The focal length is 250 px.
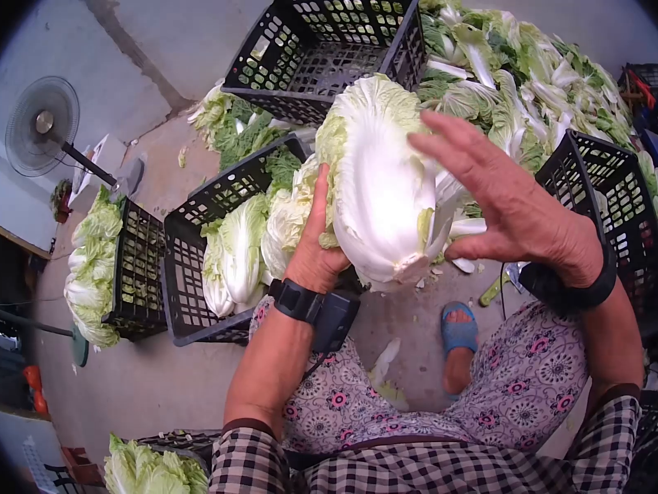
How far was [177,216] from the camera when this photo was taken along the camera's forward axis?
1.900 feet

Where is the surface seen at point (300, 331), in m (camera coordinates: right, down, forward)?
(-0.032, 0.093, 0.266)

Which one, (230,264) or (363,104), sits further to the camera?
(230,264)

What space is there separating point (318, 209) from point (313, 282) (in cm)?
7.7

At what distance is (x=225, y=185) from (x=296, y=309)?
0.438 m

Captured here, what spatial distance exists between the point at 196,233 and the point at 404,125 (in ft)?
2.102

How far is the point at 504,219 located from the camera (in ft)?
0.495

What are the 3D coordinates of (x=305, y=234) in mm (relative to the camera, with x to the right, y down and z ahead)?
(-25, -13, 270)

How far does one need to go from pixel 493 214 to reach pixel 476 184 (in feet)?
0.093

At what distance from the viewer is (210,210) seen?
2.044 feet

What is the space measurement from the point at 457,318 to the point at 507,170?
47.4 cm

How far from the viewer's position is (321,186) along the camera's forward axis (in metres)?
0.257

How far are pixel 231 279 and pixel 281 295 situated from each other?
0.350 meters

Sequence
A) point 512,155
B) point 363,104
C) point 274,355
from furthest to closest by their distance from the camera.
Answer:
point 512,155 → point 363,104 → point 274,355

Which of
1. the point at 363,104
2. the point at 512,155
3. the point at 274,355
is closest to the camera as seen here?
the point at 274,355

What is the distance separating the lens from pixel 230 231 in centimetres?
60.1

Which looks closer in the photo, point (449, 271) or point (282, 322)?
point (282, 322)

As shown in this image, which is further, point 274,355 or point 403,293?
point 403,293

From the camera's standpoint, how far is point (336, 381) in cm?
30.5

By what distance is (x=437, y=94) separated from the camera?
558 mm

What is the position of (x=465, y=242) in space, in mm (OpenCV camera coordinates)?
(115, -5, 190)

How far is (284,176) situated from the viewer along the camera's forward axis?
52.1cm

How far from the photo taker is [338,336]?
252mm
